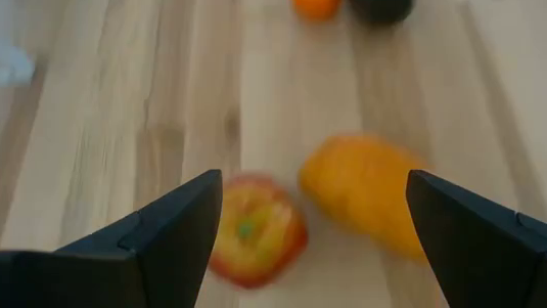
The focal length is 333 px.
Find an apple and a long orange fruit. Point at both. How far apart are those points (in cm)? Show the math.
Apple: at (255, 229), depth ≈ 17.0 cm
Long orange fruit: at (365, 190), depth ≈ 17.7 cm
Gap in the image plane ≈ 6.1 cm
Depth gap = 17.7 - 17.0 = 0.7 cm
Total distance = √(gap in the image plane² + depth gap²) = √(6.1² + 0.7²) = 6.1 cm
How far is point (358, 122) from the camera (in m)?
0.244
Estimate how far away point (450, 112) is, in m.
0.239
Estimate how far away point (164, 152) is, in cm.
25.0
